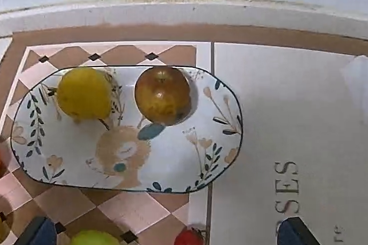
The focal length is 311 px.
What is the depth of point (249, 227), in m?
0.309
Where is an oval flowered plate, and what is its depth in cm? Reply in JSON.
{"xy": [217, 156], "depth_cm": 32.9}
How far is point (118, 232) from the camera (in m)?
0.317
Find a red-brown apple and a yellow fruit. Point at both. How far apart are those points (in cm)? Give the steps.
Red-brown apple: pixel (163, 94), depth ≈ 31.4 cm
Yellow fruit: pixel (84, 93), depth ≈ 32.5 cm
Offset across the image ≈ 8.4 cm
Depth offset = 32.5 − 31.4 = 1.1 cm
Distance = √(offset across the image² + depth offset²) = √(8.4² + 1.1²) = 8.5 cm
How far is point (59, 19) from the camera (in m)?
0.433
